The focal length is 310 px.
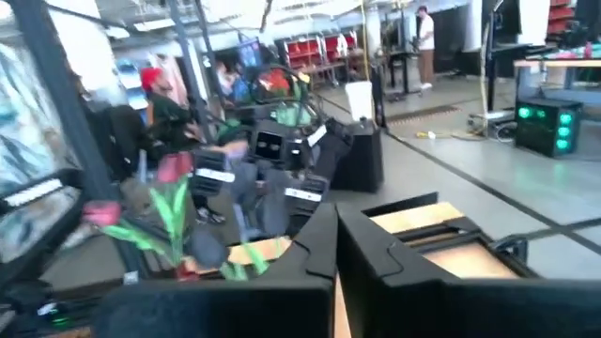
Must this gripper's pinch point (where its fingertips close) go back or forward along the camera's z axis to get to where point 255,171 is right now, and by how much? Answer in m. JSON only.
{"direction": "forward", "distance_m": 0.316}

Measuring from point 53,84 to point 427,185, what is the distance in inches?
112.43

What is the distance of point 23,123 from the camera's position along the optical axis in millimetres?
2475

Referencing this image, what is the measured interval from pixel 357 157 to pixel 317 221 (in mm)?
2801

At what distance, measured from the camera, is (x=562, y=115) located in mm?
2778

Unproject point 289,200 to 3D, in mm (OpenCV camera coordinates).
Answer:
(-13, 46, 419)

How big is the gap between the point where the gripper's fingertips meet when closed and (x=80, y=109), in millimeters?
572

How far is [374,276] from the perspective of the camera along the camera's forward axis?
0.204ft

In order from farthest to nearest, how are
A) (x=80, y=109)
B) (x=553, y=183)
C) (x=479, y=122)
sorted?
(x=479, y=122)
(x=553, y=183)
(x=80, y=109)

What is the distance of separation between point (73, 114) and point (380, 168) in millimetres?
2683

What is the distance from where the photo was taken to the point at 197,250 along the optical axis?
0.269 metres

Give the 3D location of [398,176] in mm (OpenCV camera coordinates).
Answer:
(1026, 106, 3133)

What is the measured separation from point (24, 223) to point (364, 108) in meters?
4.268

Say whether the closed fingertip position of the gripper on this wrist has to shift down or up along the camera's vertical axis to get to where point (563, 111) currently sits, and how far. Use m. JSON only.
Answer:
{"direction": "up", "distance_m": 0.527}

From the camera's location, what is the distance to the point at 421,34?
16.683ft

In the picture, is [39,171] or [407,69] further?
[407,69]

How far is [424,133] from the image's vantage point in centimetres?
423.4

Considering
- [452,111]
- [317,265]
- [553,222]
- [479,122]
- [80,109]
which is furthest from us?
[452,111]

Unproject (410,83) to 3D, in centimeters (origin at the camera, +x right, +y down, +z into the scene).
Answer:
(200.7, -150.2, 544.4)

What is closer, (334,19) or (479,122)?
(479,122)

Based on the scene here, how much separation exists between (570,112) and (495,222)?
1.551 meters

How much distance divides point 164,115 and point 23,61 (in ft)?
4.837

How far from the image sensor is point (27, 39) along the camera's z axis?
0.467m

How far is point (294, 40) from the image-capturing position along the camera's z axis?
17.083ft

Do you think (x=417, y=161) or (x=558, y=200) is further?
(x=417, y=161)

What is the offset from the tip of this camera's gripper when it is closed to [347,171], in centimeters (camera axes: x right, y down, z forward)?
(45.7, 2.5, 280.9)

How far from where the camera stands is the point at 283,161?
459 millimetres
